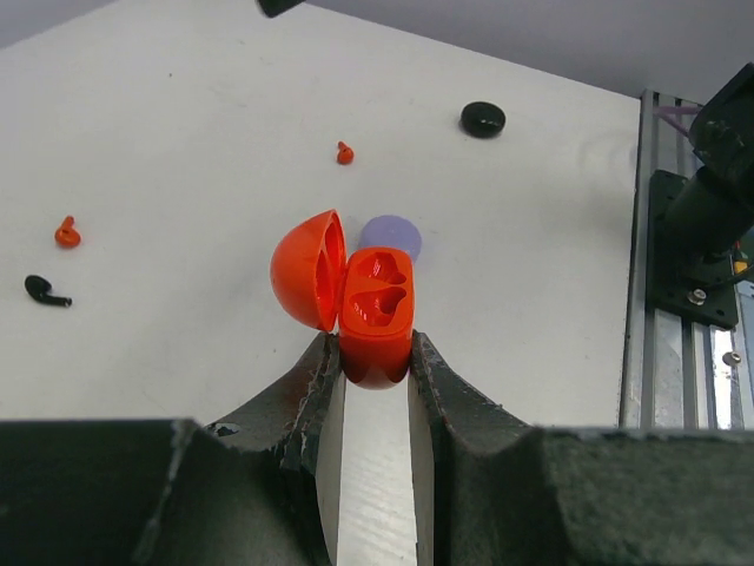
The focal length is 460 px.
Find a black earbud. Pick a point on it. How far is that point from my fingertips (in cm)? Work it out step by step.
Where the fingertips would meet: pixel (377, 343), depth: about 14.9 cm
Black earbud: pixel (38, 285), depth: about 31.2 cm
Ahead = object depth - fingertip depth = 31.2 - 14.9 = 16.3 cm
Right of the fingertips: about -23.2 cm
Down from the fingertips: about -1.9 cm
Straight-line distance = sqrt(ahead^2 + right^2 + down^2) = sqrt(16.3^2 + (-23.2)^2 + (-1.9)^2) = 28.4 cm
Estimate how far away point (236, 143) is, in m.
0.451
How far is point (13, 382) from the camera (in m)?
0.278
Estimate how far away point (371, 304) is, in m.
0.129
